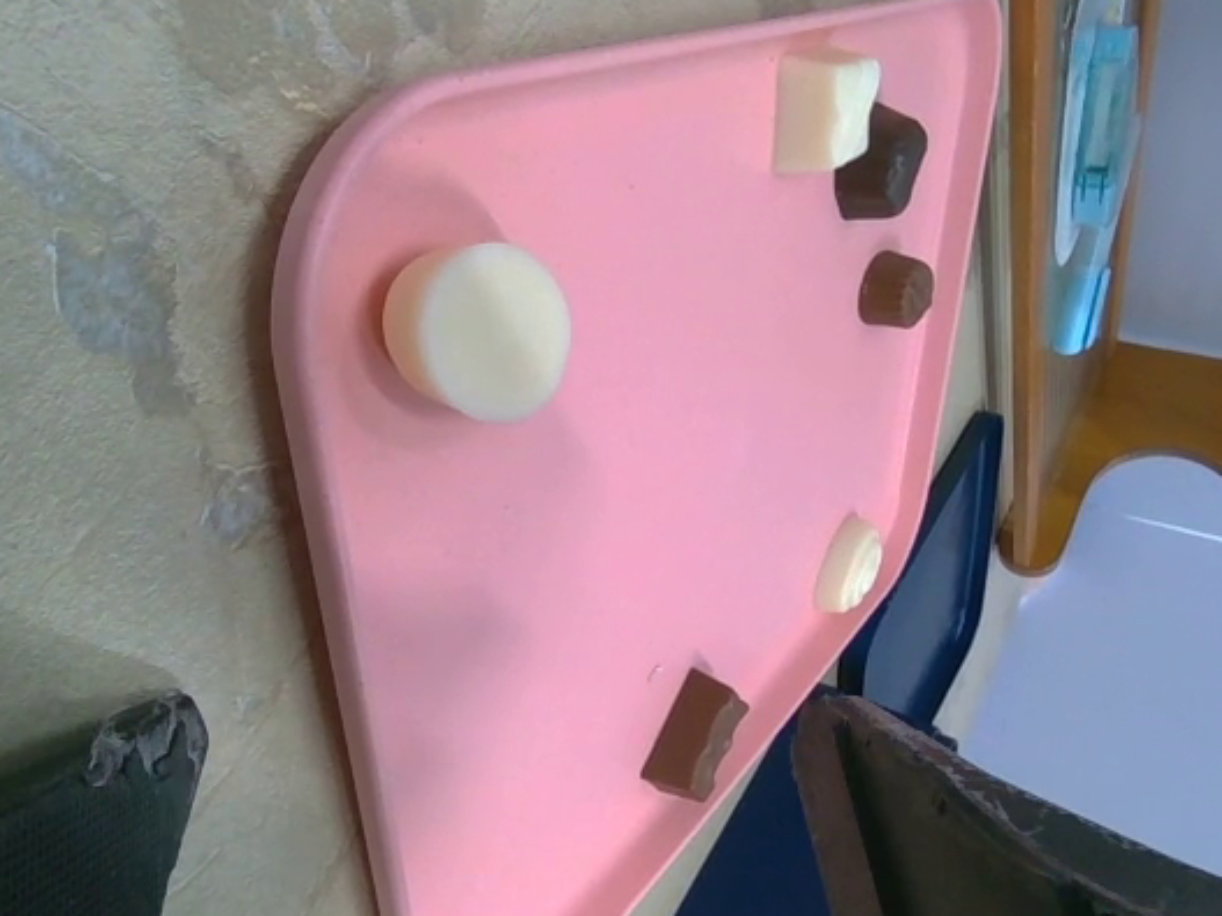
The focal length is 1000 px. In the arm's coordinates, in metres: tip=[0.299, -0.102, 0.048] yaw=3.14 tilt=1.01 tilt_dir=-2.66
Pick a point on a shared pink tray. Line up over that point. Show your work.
Shared pink tray: at (564, 553)
Spot straight below the gripper: (365, 655)
Gap right in the image: about 0.067 m
Gap up in the image: about -0.009 m (as if seen from straight overhead; perspective puts the point's pixel above the landing spot)
Image right, in the arm's axes = (cos(yaw), sin(yaw)) = (cos(3.14), sin(3.14)) = (-1.000, 0.002)
Image up, in the arm's axes = (-sin(yaw), cos(yaw)) = (-0.002, -1.000)
Move = gap right * image right + gap up * image up = 0.067 * (-1.000, 0.002) + (-0.009) * (-0.002, -1.000) = (-0.067, 0.009) m
New position = tip + move = (0.299, -0.102) + (-0.067, 0.009) = (0.232, -0.093) m
Length of the move = sqrt((-0.067)^2 + 0.009^2) = 0.068 m
Already lined up (within 0.02 m)? 0.068 >= 0.02, so no
